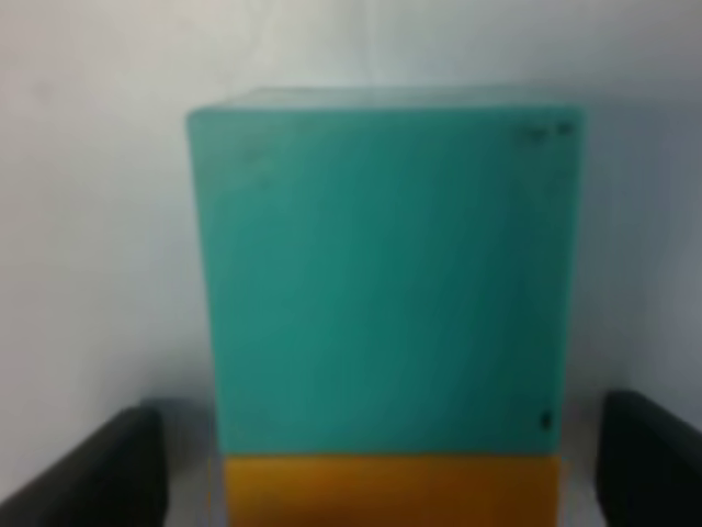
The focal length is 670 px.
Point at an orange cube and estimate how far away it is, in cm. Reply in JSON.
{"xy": [388, 492], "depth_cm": 9.2}
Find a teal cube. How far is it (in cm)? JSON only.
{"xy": [384, 276], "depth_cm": 8.2}
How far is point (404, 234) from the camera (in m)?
0.08
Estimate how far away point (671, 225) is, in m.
0.11
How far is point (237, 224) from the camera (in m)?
0.08
